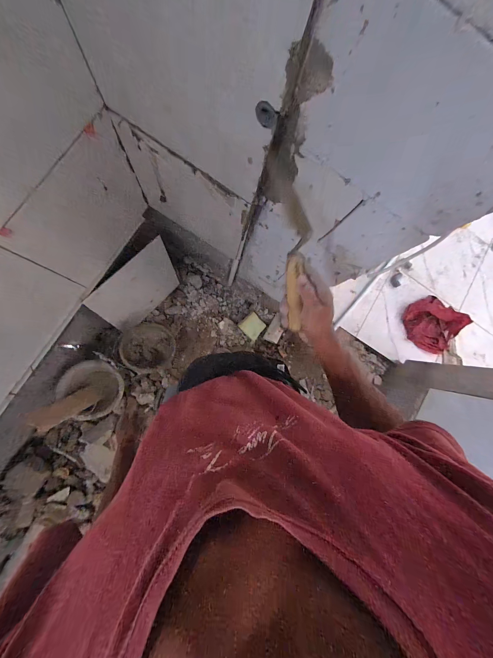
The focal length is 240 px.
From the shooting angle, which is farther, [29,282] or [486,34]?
[29,282]

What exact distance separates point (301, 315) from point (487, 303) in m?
1.893

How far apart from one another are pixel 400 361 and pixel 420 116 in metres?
1.359

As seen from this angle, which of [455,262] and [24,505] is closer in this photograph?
[24,505]

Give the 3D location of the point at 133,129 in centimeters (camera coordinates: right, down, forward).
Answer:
(-27.2, -47.8, 57.2)

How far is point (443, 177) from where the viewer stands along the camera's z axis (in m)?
0.331

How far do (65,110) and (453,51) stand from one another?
65.7 cm

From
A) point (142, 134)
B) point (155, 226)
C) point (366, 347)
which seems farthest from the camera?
point (366, 347)

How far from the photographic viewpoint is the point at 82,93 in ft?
1.624

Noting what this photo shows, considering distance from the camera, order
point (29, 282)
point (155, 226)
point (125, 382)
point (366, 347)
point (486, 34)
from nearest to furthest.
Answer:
point (486, 34) < point (29, 282) < point (155, 226) < point (125, 382) < point (366, 347)

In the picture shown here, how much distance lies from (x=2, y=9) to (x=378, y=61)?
56.5 centimetres

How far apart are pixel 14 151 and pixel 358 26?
61.1cm

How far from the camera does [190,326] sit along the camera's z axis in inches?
53.02

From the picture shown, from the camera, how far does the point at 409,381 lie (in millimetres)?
1279

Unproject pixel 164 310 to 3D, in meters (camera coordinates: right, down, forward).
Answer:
(-0.470, -0.105, 1.361)

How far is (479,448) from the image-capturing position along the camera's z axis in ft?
2.843

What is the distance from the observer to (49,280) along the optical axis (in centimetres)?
73.0

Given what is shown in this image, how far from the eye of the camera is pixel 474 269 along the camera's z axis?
59.78 inches

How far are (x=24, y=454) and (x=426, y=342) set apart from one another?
7.479ft

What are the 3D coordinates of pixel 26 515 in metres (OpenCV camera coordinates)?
(-1.106, 0.941, 1.198)

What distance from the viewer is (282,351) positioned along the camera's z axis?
4.681ft

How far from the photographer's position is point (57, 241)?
0.672 metres

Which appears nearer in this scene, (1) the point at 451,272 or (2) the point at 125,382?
(2) the point at 125,382
